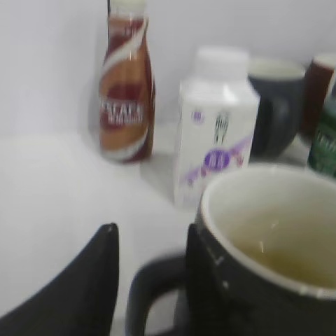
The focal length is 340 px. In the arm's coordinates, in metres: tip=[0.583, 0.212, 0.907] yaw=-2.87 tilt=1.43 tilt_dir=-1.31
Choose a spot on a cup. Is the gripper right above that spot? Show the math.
Cup: pixel (250, 307)
Going straight down, the gripper lands at: (145, 292)
Offset right in the image ≈ 0.018 m
Offset up in the image ≈ -0.042 m
Image right, in the arm's axes = (cos(yaw), sin(yaw)) = (cos(-2.87), sin(-2.87)) = (-0.963, -0.268)
Image up, in the arm's axes = (-sin(yaw), cos(yaw)) = (0.268, -0.963)
Move = offset right × image right + offset up × image up = 0.018 × (-0.963, -0.268) + (-0.042) × (0.268, -0.963) = (-0.029, 0.036) m
Goal = tip + move = (0.583, 0.212) + (-0.029, 0.036) = (0.554, 0.248) m
Distance to move = √((-0.029)² + 0.036²) = 0.046 m
Lined up (within 0.02 m)? 0.046 ≥ 0.02, so no
